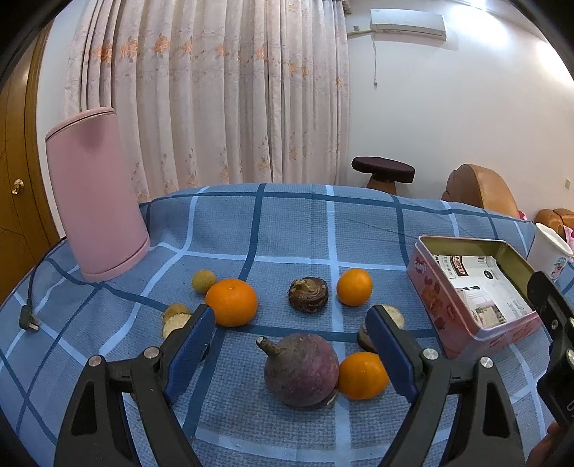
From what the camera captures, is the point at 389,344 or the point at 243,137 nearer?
the point at 389,344

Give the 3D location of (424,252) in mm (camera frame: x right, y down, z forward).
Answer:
(149, 5, 210)

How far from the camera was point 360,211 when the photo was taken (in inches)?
11.77

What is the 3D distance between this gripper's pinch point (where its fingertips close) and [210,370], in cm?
8.9

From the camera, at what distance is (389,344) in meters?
0.08

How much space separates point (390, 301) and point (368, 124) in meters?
2.49

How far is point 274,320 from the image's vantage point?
0.19m

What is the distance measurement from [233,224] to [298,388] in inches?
9.49

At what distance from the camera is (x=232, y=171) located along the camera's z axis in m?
1.20

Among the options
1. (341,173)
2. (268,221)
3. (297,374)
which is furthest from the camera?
(341,173)

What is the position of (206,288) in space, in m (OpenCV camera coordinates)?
(-0.085, 0.042, 0.214)

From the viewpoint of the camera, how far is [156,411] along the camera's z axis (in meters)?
0.04

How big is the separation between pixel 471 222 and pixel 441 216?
6.9 cm

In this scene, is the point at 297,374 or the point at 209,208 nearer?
the point at 297,374

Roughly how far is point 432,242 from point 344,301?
0.478 ft

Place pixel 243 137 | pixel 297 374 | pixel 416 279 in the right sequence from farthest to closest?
pixel 243 137
pixel 416 279
pixel 297 374

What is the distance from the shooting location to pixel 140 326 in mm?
172

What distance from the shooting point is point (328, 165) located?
202.6 centimetres

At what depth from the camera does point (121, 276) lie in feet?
0.77

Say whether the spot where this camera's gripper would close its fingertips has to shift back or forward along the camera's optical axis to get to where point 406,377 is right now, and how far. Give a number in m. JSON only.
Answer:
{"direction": "back", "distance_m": 0.069}

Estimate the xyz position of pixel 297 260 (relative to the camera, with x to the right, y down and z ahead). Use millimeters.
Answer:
(10, 16, 267)

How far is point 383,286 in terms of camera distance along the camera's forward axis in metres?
0.23

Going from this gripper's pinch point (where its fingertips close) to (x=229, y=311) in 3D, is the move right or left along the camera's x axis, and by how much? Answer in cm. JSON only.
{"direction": "left", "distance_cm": 4.9}

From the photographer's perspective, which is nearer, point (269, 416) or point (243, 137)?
point (269, 416)

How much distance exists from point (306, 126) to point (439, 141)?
4.728ft

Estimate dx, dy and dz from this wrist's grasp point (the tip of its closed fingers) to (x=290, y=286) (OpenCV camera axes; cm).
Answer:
(0.2, 0.2, 8.2)

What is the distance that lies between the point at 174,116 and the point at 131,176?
0.34 meters
